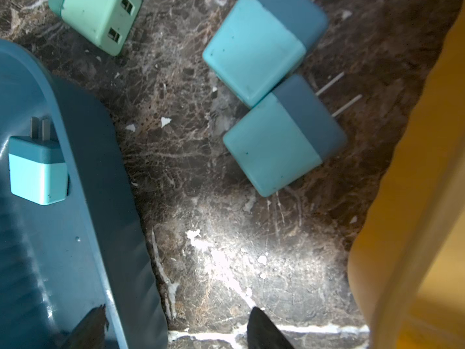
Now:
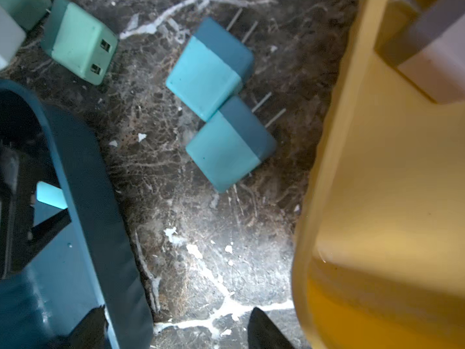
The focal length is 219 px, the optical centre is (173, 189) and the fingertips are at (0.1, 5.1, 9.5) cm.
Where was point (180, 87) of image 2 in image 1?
[222, 61]
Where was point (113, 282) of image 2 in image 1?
[127, 285]
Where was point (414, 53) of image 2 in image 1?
out of view
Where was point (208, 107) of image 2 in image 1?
[257, 87]
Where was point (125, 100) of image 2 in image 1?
[147, 76]
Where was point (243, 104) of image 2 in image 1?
[306, 86]
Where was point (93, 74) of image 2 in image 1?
[110, 42]
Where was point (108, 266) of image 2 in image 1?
[121, 267]
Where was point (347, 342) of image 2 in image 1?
out of view
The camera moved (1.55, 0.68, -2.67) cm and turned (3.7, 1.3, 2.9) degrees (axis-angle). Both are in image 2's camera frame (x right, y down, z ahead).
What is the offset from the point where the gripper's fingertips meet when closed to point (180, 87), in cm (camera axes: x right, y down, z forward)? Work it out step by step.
Same point in image 1: (222, 61)
Lens distortion: small
Corrected for the turn = (222, 61) rotated by (-3.7, -1.3, -2.9) degrees = (209, 78)
Parallax in x = 209 - 180 = 29 px
Pixels from centre = 209 - 173 = 36 px
Depth = (focal length * move right - pixels from centre * move ahead) / parallax = (219 * 1.55 - 36 * (-2.67)) / 29 = (339.45 - (-96.12)) / 29 = 435.57 / 29 = 15.0 cm
Right of the camera ~ 0.4 cm
Down from the camera ~ -6.5 cm
Offset = (right, down, depth) - fingertips = (0.4, -6.5, 15.0) - (0.1, 5.1, 9.5) = (0.3, -11.6, 5.5) cm
Between the fingers? no
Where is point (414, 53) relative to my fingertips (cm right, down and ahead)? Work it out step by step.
Same point in image 1: out of view, so can't triangulate
Estimated depth ~ 11.0 cm
Right of the camera ~ 12.1 cm
Down from the camera ~ -6.4 cm
Offset = (right, down, depth) - fingertips = (12.1, -6.4, 11.0) - (0.1, 5.1, 9.5) = (12.0, -11.5, 1.5) cm
Between the fingers? no
